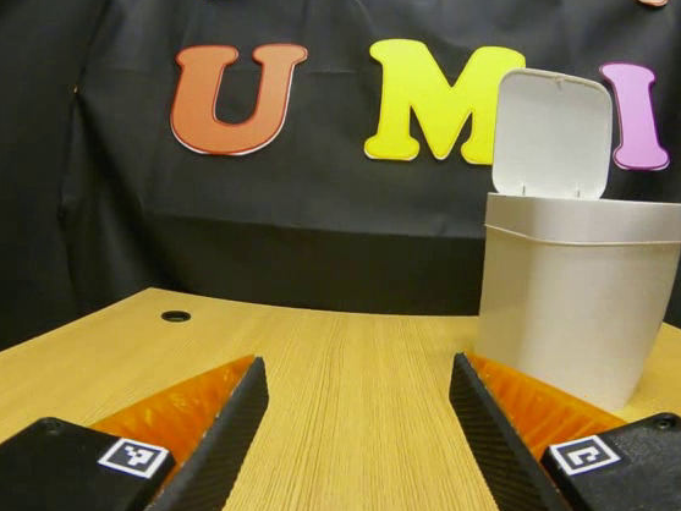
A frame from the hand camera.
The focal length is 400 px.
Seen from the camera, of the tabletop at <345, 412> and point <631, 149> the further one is point <631, 149>.
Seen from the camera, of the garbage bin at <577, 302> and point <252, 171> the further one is point <252, 171>.
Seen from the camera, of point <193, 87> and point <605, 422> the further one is point <193, 87>.
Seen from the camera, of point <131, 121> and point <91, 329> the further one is point <131, 121>.
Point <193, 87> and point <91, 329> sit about 24.1 in from each other.
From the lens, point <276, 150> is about 30.6 in away.
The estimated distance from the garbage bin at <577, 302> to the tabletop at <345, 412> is 11.2 in.
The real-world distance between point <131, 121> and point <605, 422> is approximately 38.0 in.
